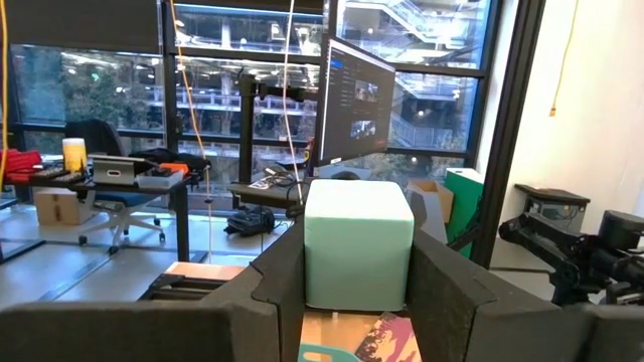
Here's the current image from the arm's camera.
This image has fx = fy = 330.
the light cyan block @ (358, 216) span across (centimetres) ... 3
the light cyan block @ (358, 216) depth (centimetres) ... 9
